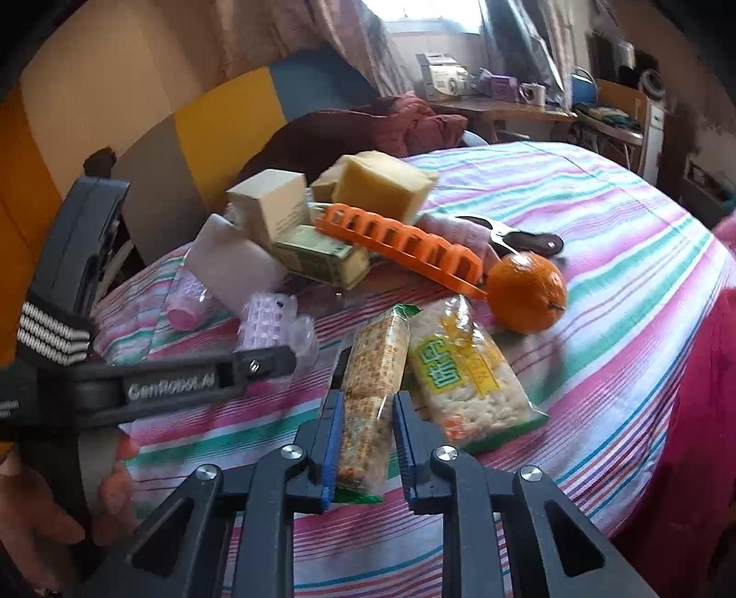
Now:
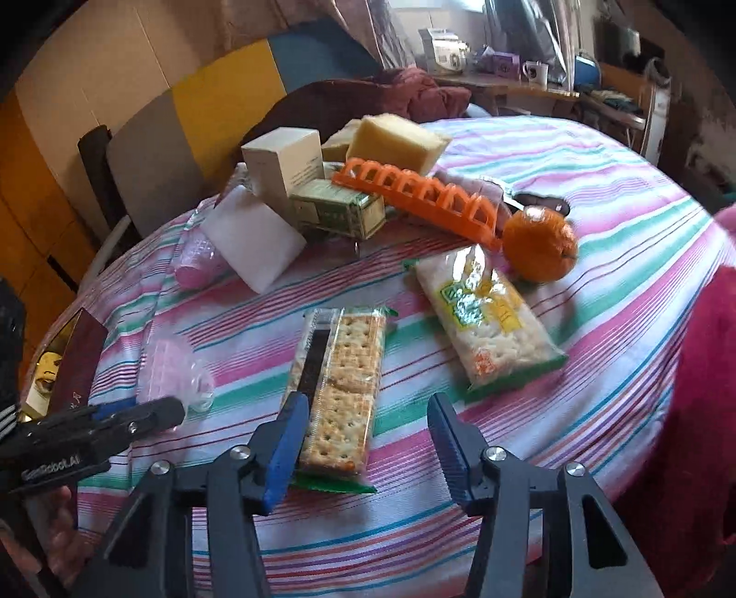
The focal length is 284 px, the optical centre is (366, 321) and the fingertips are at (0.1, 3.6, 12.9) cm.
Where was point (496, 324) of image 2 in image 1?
[472, 386]
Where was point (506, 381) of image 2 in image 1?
[480, 444]
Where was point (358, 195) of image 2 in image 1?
[339, 244]
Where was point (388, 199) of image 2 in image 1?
[369, 249]
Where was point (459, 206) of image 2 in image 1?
[440, 257]
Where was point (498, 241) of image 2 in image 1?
[482, 291]
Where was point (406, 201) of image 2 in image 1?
[386, 252]
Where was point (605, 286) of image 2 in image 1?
[598, 330]
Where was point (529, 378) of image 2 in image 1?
[505, 440]
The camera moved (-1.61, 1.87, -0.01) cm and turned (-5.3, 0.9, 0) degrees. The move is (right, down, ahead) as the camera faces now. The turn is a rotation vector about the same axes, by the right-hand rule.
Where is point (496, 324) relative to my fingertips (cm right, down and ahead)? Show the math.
In image 1: (472, 386)
Lens distortion: too large to triangulate
Estimated depth ~ 13.6 cm
Right of the camera ~ 6.7 cm
Down from the camera ~ 0.1 cm
Offset = (right, down, depth) - fingertips = (6.7, 0.1, 13.6) - (0.1, 3.6, 12.9) = (6.6, -3.5, 0.7) cm
If I closed now, would that point be between the fingertips? no
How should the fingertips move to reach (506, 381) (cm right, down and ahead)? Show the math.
In image 1: (480, 444)
Lens distortion: noticeable, but triangulation still works here
With the camera's turn undone = (480, 444) rotated by (5.3, -0.9, 0) degrees = (471, 413)
Disparity in x = 471 - 506 = -35 px
Pixels from centre = 471 - 366 = 105 px
Depth = (focal length * move right - pixels from centre * move ahead) / disparity = (284 * (-1.61) - 105 * (-0.01)) / (-35) = (-457.24 - (-1.05)) / (-35) = -456.19 / (-35) = 13.0 cm
Right of the camera ~ 7.1 cm
Down from the camera ~ 3.0 cm
Offset = (right, down, depth) - fingertips = (7.1, 3.0, 13.0) - (0.1, 3.6, 12.9) = (7.0, -0.6, 0.1) cm
If I closed now, would that point be between the fingertips? no
